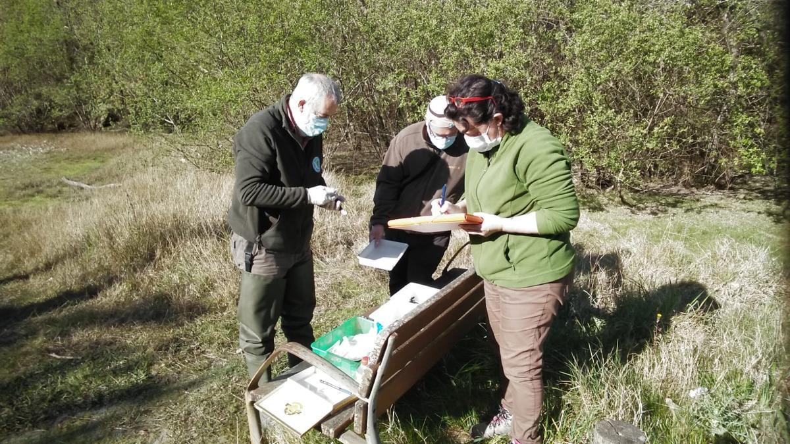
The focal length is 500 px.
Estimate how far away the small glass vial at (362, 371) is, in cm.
217.2
